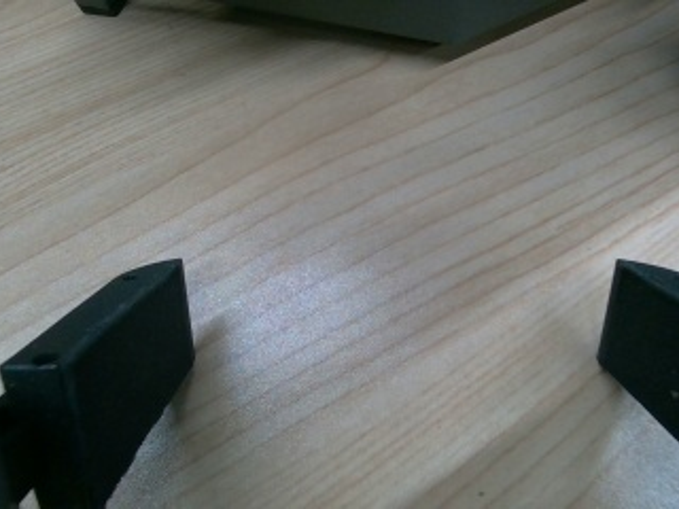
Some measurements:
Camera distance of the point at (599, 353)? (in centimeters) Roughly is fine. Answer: 7
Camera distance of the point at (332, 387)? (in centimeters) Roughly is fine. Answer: 7
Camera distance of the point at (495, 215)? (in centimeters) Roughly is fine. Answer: 9
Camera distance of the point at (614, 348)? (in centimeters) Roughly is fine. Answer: 6
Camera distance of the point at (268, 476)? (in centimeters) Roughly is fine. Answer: 7
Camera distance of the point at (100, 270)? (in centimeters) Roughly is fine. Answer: 8
